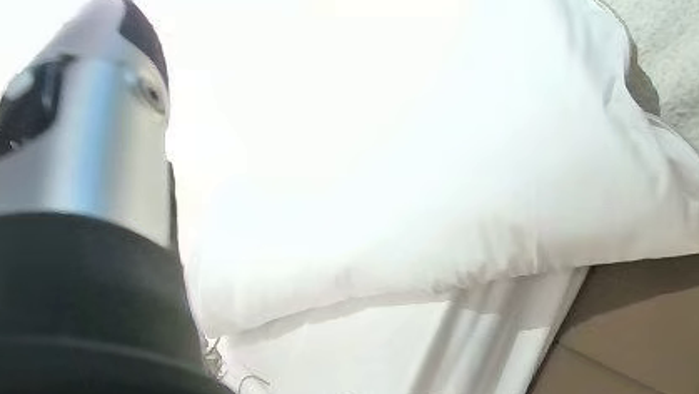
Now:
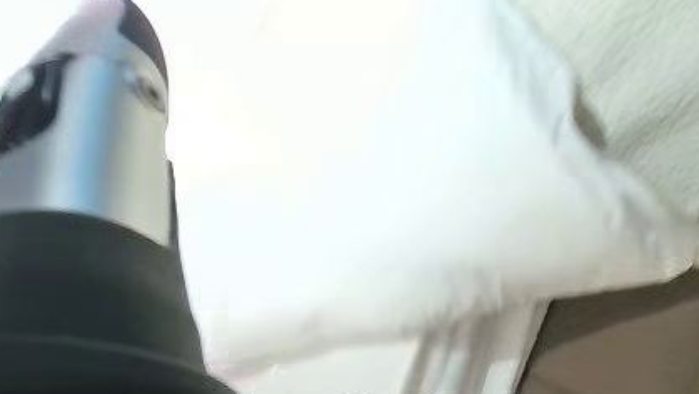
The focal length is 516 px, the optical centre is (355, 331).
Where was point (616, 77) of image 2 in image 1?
[676, 44]
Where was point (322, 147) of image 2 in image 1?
[371, 106]
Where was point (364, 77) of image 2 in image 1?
[419, 36]
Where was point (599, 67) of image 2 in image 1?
[658, 33]
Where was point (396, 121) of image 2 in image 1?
[447, 79]
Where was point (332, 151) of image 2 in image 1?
[380, 109]
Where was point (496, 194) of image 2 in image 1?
[541, 153]
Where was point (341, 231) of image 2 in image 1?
[381, 188]
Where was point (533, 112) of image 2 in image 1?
[586, 72]
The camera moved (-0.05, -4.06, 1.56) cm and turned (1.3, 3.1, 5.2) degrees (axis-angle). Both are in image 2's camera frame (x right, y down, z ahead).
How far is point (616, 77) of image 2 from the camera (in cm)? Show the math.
In image 1: (676, 44)
Lens distortion: too large to triangulate
Estimated depth ≈ 50.5 cm
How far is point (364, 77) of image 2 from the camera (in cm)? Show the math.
In image 1: (419, 36)
Lens distortion: too large to triangulate
Estimated depth ≈ 65.4 cm
